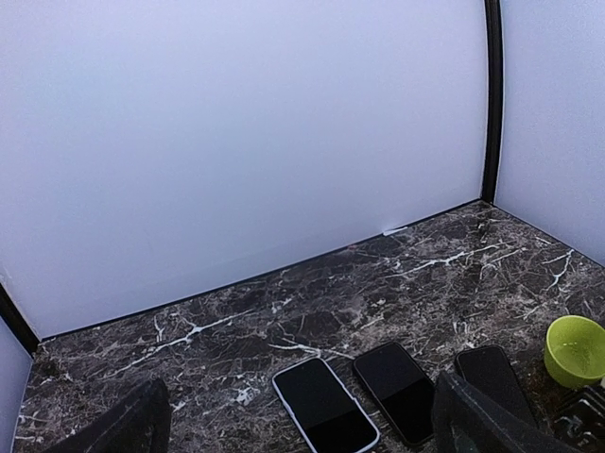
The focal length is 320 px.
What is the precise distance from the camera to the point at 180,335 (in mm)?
497

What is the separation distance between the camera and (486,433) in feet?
0.19

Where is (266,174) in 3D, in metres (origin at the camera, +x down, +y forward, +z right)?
(-0.096, 0.569, -0.051)

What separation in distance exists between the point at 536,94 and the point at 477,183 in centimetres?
29.8

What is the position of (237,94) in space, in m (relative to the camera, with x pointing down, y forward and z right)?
(-0.218, 0.495, -0.094)

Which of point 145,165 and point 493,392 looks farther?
point 145,165

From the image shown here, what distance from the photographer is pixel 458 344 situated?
0.40 m

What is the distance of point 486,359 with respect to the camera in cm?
35.7

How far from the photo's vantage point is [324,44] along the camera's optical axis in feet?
1.66

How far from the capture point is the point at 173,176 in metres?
0.51

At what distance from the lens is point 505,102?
0.67m

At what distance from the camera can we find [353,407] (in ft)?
1.12

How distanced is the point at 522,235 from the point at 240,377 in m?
0.64

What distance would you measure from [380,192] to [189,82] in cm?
43.9

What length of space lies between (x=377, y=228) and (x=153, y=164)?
0.48 metres

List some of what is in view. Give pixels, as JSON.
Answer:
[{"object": "green bowl", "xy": [576, 350]}]

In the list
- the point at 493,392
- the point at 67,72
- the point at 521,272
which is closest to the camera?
the point at 493,392

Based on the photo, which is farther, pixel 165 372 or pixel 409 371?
pixel 165 372
